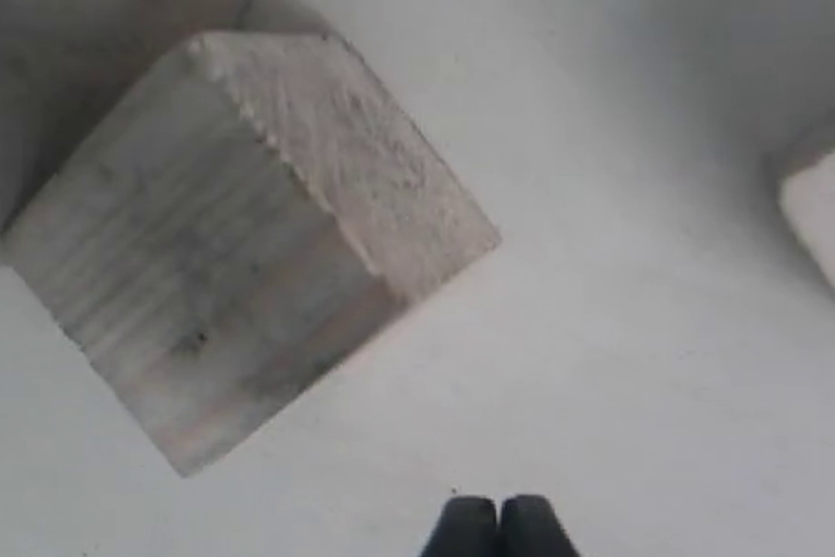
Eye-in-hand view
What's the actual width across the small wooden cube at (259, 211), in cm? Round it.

approximately 5cm

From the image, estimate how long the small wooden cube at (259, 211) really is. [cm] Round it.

approximately 7cm

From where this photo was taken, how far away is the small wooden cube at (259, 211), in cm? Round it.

approximately 13cm

